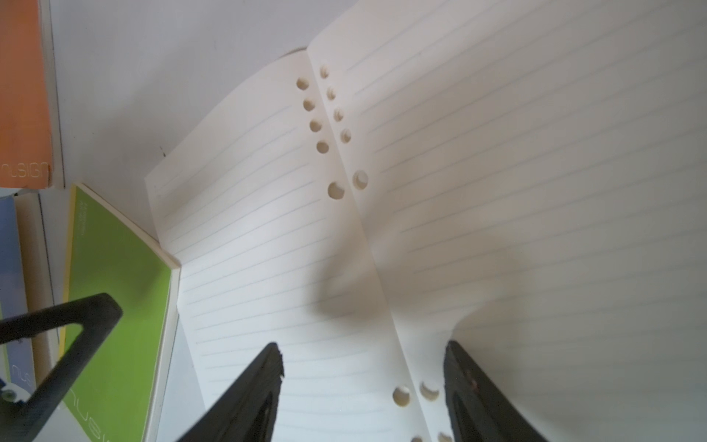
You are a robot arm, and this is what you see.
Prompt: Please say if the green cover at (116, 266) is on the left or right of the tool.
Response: left

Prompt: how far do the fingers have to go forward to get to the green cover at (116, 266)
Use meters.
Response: 0.090 meters

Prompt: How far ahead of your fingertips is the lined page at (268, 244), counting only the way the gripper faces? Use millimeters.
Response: 48 millimeters

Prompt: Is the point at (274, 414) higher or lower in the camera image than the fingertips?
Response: lower

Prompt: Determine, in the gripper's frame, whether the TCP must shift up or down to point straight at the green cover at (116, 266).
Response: down

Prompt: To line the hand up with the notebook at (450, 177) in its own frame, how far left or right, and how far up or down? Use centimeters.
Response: 3.6 centimeters to the right, 5.8 centimeters up

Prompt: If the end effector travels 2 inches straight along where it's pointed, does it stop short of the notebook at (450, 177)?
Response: no

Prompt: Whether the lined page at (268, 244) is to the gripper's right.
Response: no

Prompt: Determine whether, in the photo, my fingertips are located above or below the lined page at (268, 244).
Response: below

